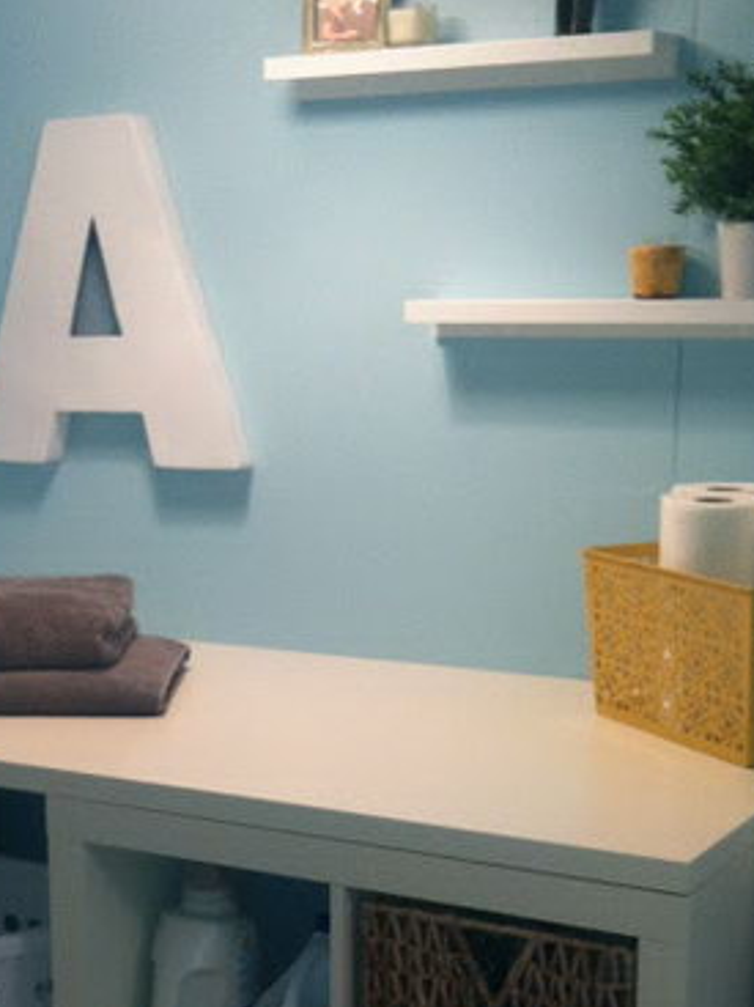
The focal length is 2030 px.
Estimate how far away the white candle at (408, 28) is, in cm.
234.8
